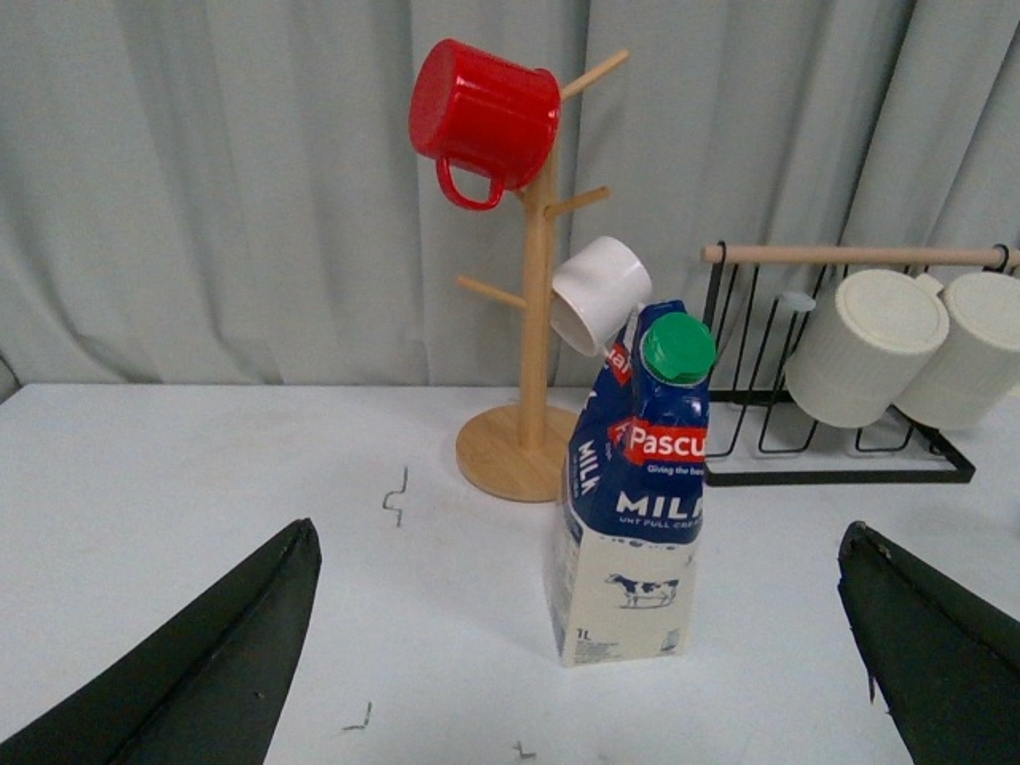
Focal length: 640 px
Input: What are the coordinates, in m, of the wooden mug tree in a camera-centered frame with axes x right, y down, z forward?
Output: (0.002, 0.048, 0.528)
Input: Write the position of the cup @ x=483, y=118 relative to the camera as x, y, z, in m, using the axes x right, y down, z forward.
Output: (-0.015, -0.154, 0.357)
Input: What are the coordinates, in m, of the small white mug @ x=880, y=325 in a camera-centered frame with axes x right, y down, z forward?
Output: (0.247, -0.044, 0.421)
